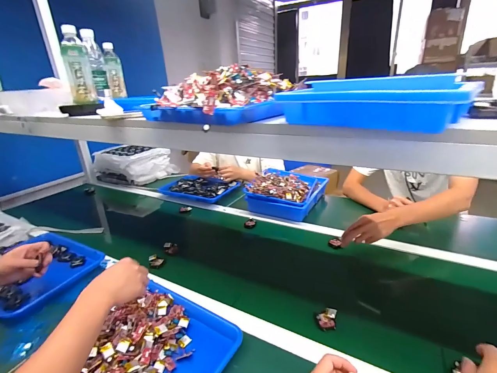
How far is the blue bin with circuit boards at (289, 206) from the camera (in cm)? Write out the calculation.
Opposite edges: (244, 188), (318, 201)
True size ≈ 31.7 cm
Size in the image = √((318 - 244)² + (201 - 188)²) = 75 px
Focal length ≈ 260 px
Depth = focal length · true size / size in the image = 260 · 31.7 / 75 = 109.9 cm
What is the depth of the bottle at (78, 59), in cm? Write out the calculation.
Opposite edges: (66, 24), (86, 103)
True size ≈ 22.8 cm
Size in the image = √((86 - 66)² + (103 - 24)²) = 81 px
Depth = focal length · true size / size in the image = 260 · 22.8 / 81 = 73.2 cm
